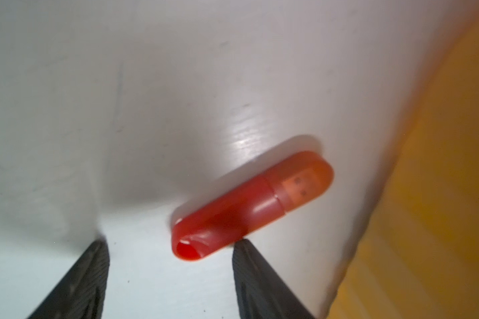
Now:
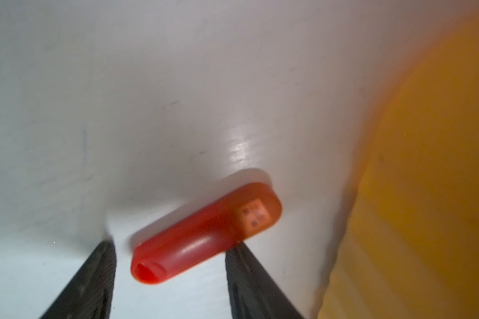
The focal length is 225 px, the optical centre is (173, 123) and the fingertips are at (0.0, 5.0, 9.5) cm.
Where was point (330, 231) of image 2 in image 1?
[361, 201]
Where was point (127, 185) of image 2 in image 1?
[159, 141]
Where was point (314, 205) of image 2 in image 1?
[350, 171]
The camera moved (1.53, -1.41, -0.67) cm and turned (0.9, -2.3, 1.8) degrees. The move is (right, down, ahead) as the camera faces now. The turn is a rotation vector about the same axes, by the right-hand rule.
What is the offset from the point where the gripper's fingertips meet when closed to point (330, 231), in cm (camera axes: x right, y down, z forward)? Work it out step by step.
Match in image 1: (361, 201)
Lens distortion: small
Without the rotation = (361, 201) rotated by (-0.9, 2.3, -1.8) degrees = (381, 202)
Shift in x = 381 - 330 = 51 px
Pixels from centre = 381 - 173 = 208 px
Depth = (focal length × move right - pixels from centre × move ahead) / shift = (225 × 1.53 - 208 × (-0.67)) / 51 = (344.25 - (-139.36)) / 51 = 483.61 / 51 = 9.5 cm
Right of the camera ≈ 6.6 cm
Down from the camera ≈ 4.2 cm
Offset = (right, down, depth) - fingertips = (6.6, 4.2, 9.5) - (0.0, 5.0, 9.5) = (6.6, -0.8, 0.0) cm
If I closed now, would that point be between the fingertips? no
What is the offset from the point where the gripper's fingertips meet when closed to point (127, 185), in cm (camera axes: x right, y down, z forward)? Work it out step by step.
Match in image 1: (159, 141)
Lens distortion: small
Without the rotation = (159, 141) rotated by (-0.9, 2.3, -1.8) degrees = (169, 145)
Shift in x = 169 - 127 = 42 px
Pixels from centre = 169 - 173 = -4 px
Depth = (focal length × move right - pixels from centre × move ahead) / shift = (225 × 1.53 - (-4) × (-0.67)) / 42 = (344.25 - 2.68) / 42 = 341.57 / 42 = 8.1 cm
Right of the camera = (x - centre x) × depth / focal length = (127 - 173) × 8.1 / 225 = -1.7 cm
Down from the camera = (y - centre y) × depth / focal length = (185 - 123) × 8.1 / 225 = 2.2 cm
Offset = (right, down, depth) - fingertips = (-1.7, 2.2, 8.1) - (0.0, 5.0, 9.5) = (-1.7, -2.8, -1.4) cm
If I closed now, would that point be between the fingertips? no
